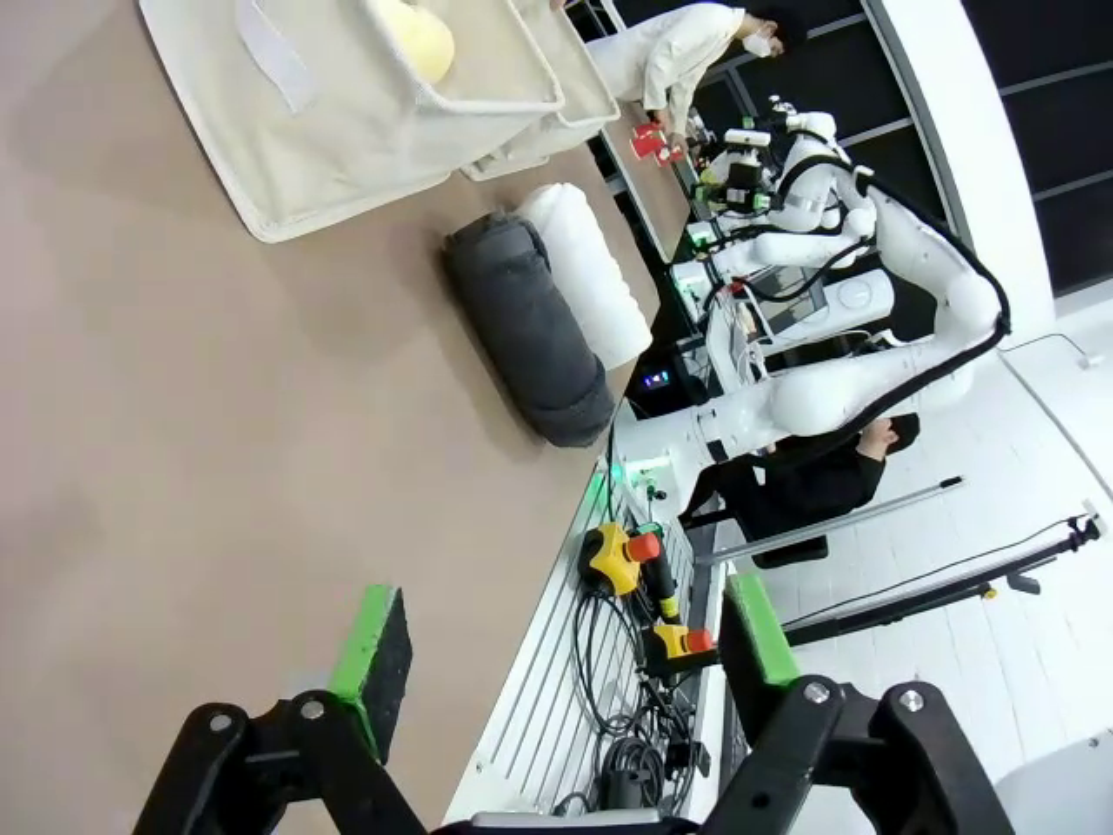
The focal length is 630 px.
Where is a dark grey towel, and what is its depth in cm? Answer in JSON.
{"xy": [496, 256], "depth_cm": 47.4}
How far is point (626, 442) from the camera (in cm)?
111.5
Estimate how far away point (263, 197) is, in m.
0.32
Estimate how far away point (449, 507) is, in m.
0.42
